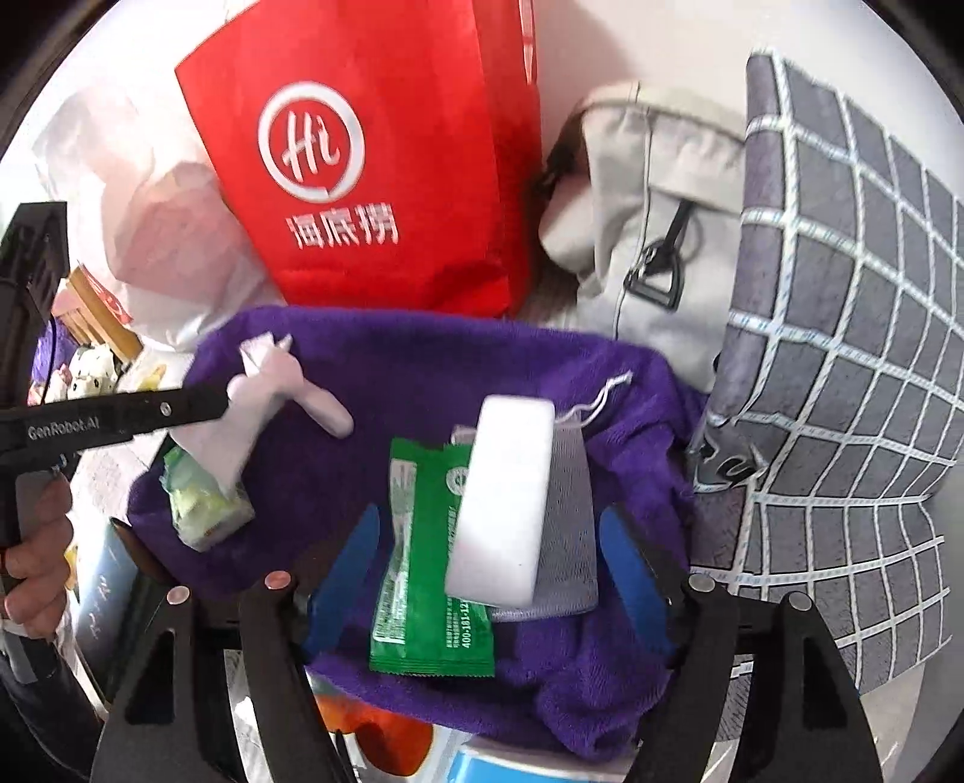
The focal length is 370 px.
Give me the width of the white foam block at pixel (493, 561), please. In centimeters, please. 2.9 cm
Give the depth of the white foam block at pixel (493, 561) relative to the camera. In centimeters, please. 11.7 cm
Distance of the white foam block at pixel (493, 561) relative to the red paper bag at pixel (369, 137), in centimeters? 21.5 cm
